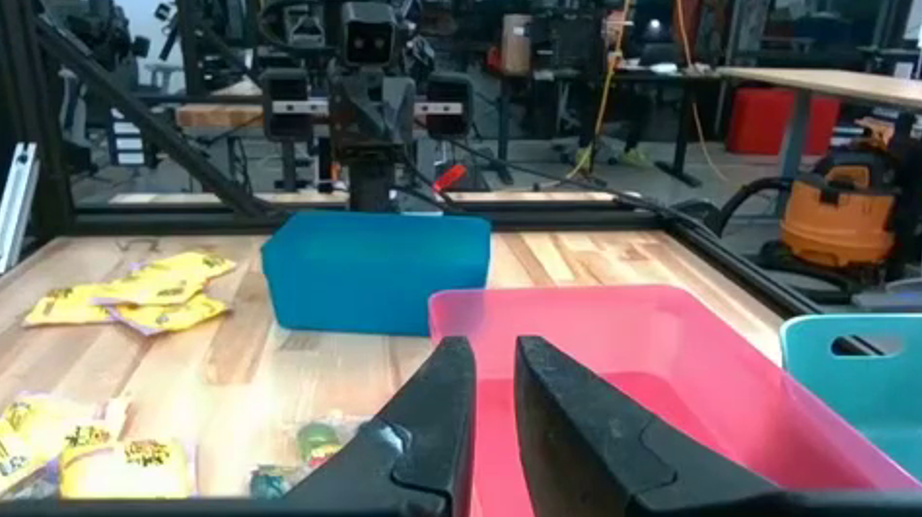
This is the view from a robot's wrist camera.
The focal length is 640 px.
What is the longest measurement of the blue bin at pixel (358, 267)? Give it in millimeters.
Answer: 176mm
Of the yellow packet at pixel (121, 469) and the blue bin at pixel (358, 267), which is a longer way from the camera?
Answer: The blue bin
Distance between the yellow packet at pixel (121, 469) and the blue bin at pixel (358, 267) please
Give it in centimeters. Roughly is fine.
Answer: 22cm
